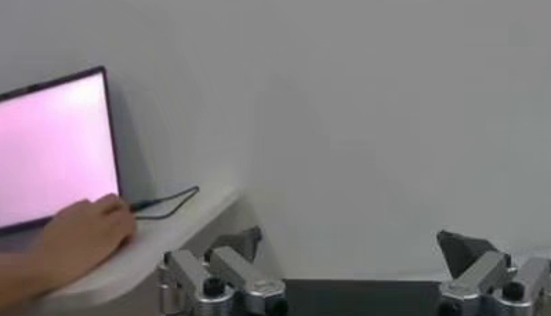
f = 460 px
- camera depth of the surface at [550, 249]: 644mm
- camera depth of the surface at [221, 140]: 772mm
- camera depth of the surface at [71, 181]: 794mm
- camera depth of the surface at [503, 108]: 627mm
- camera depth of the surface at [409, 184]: 694mm
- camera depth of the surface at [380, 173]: 704mm
